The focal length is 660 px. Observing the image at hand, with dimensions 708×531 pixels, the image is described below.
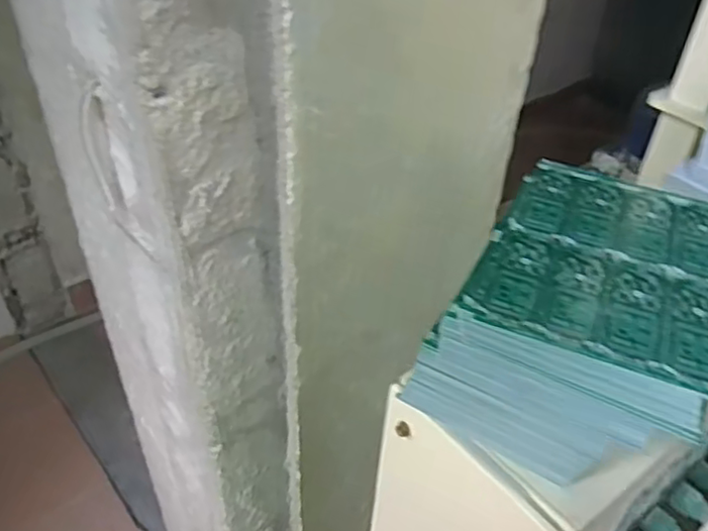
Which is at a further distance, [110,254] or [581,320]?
[110,254]

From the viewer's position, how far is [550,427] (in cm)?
38.2

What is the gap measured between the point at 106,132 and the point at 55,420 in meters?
1.767

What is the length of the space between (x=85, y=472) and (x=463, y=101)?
6.147 ft

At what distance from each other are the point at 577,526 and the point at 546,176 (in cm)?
22.0

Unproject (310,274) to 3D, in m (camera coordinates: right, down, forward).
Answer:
(-0.048, 0.011, 0.724)

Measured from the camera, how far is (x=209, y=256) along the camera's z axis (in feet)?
2.068

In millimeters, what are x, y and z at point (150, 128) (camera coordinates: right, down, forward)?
(-162, -108, 531)

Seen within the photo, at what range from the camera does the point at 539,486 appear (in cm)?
39.6

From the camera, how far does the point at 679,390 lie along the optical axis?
0.305 metres

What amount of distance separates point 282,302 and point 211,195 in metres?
0.189

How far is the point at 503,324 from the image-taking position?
32.7 cm

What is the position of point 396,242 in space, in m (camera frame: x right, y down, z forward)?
(0.051, -0.026, 0.819)

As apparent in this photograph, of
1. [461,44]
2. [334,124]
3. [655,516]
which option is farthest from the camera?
[461,44]

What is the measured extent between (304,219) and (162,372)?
0.323m

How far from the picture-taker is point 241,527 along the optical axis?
0.963 m

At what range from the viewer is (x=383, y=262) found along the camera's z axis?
32.34 inches

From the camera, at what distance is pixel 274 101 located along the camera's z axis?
1.906 ft

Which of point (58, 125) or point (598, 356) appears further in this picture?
point (58, 125)

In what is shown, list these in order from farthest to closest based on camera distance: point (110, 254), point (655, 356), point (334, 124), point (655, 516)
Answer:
point (110, 254) → point (334, 124) → point (655, 516) → point (655, 356)

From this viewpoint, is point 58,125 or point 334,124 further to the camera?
point 58,125

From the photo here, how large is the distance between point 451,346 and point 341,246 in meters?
0.376

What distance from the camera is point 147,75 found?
500 mm
